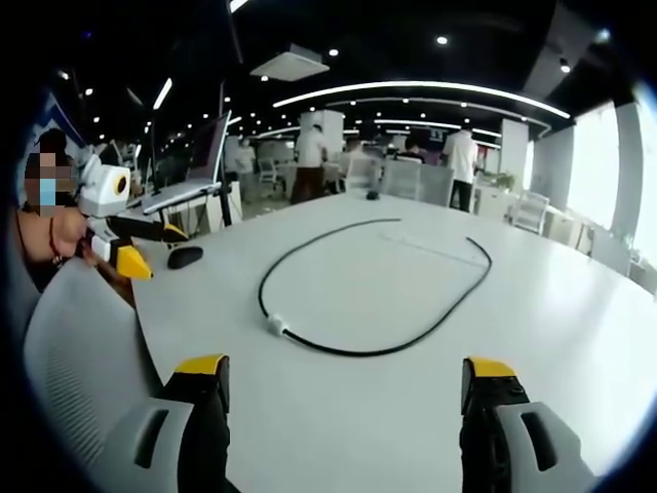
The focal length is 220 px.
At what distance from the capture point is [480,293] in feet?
1.146

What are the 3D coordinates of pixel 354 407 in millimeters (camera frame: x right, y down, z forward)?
(17, 150, 179)

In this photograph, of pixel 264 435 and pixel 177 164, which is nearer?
pixel 264 435

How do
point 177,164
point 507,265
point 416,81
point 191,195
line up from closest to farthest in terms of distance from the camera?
point 507,265 < point 191,195 < point 416,81 < point 177,164

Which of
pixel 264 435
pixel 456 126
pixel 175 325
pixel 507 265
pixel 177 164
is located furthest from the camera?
pixel 456 126

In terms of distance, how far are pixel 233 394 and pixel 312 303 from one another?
7.28 inches

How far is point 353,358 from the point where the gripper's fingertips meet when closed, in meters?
0.128

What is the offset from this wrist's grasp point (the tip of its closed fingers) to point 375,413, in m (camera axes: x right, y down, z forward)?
(0.032, 0.093, 0.046)

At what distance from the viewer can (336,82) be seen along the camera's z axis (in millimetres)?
3398

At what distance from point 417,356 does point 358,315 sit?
10.6 centimetres

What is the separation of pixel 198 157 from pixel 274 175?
431.0 centimetres

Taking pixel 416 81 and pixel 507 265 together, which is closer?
pixel 507 265

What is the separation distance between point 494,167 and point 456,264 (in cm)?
576.6

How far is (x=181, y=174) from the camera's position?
3.844 m

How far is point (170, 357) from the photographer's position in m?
0.201

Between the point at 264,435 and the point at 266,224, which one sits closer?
the point at 264,435

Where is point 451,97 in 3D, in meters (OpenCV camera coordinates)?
(2.585, -3.632, 3.489)

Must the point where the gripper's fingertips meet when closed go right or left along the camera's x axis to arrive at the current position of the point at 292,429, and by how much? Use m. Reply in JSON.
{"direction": "left", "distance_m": 0.047}

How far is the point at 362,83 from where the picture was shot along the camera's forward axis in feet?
10.460

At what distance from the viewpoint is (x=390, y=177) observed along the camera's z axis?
49.42 inches

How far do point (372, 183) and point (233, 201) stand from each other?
2.032 metres

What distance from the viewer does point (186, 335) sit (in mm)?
243

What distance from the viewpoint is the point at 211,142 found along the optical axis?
1.920 ft

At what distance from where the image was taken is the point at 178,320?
0.264 metres

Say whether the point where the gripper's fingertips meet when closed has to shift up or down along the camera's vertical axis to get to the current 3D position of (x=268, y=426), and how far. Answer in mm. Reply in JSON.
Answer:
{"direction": "down", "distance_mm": 100}

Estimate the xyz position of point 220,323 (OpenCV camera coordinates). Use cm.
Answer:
(-17.3, 9.9, 27.7)

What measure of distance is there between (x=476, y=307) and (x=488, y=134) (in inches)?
252.27
